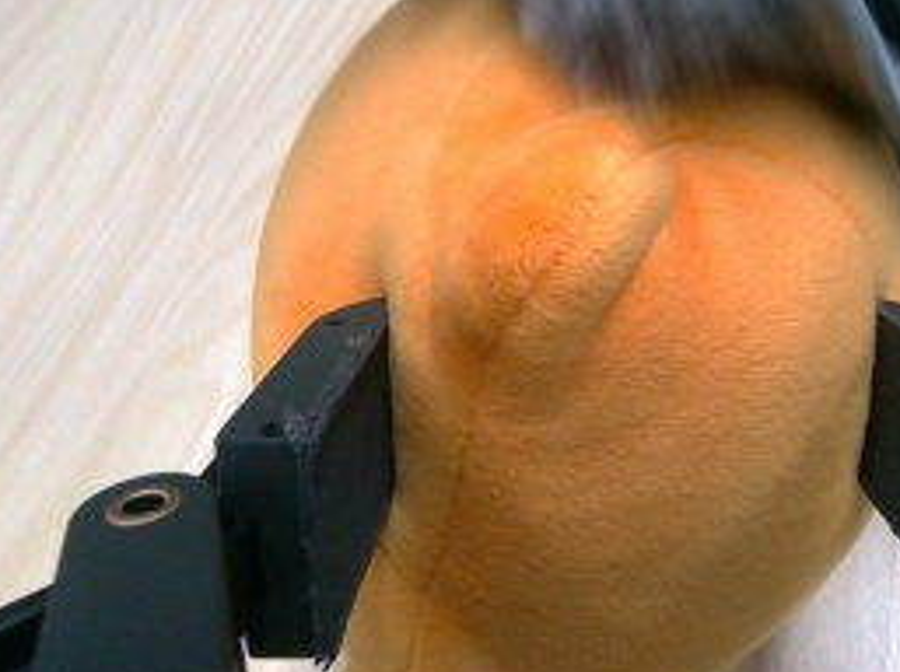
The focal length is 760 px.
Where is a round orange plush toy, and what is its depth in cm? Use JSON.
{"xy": [635, 260], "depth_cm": 8.1}
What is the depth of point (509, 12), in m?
0.102
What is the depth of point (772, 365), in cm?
8.3
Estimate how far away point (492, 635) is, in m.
0.092
